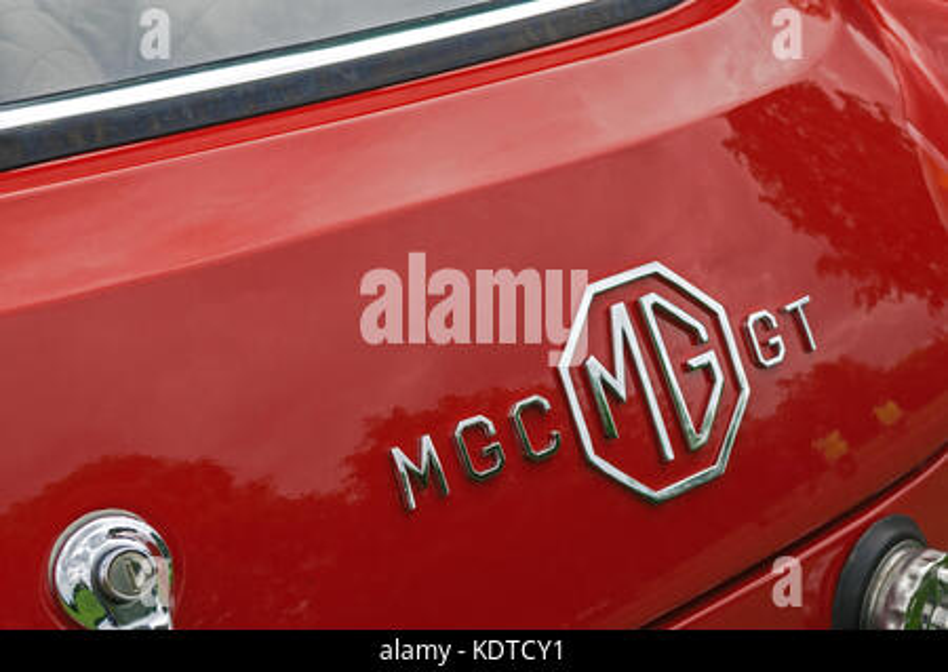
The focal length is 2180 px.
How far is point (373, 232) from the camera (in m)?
0.814
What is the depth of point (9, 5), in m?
0.855
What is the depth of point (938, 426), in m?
0.951
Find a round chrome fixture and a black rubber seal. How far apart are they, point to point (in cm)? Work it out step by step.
Round chrome fixture: pixel (112, 574), depth: about 75.4 cm
Black rubber seal: pixel (869, 567), depth: about 91.1 cm
Offset across the image: about 29.1 cm
Depth offset = 91.1 - 75.4 = 15.7 cm
Total distance = sqrt(offset across the image^2 + depth offset^2) = sqrt(29.1^2 + 15.7^2) = 33.1 cm
